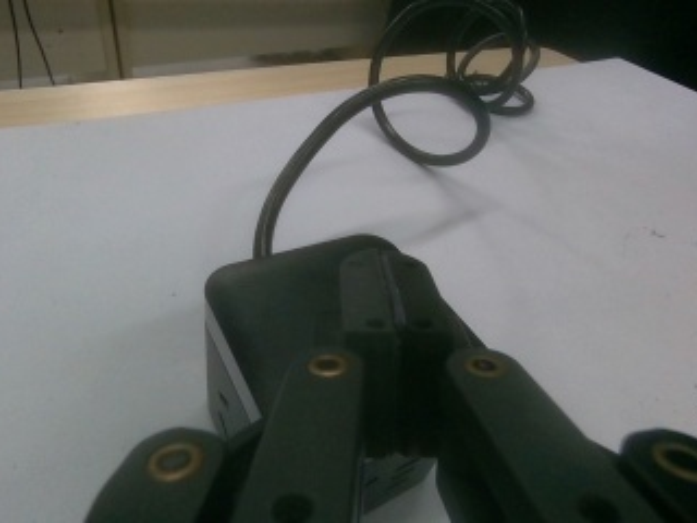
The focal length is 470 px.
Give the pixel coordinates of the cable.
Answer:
(292, 168)

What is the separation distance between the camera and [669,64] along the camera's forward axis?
825 mm

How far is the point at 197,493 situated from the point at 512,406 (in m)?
0.041

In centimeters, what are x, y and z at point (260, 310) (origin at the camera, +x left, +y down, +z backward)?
(2.2, 1.2, -11.7)

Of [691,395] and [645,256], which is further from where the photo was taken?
[645,256]

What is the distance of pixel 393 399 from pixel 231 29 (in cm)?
151.3

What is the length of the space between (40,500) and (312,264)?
10.1 centimetres

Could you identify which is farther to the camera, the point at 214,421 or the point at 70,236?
the point at 70,236

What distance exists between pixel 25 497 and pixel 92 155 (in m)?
0.179

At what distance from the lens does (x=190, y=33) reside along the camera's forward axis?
1311 millimetres

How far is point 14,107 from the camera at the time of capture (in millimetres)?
310

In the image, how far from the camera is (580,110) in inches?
16.67

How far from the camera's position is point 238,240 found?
22.0 centimetres

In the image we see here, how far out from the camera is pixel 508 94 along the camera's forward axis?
35.0 centimetres

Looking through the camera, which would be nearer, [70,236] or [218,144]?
[70,236]

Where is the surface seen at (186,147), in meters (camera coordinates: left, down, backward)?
(0.094, -0.066, -0.271)

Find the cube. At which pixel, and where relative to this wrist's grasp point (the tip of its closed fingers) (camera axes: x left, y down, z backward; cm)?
(297,295), offset (1.9, 0.1, -0.8)

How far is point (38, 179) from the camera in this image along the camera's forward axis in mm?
228

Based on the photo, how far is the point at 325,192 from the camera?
26.1 cm
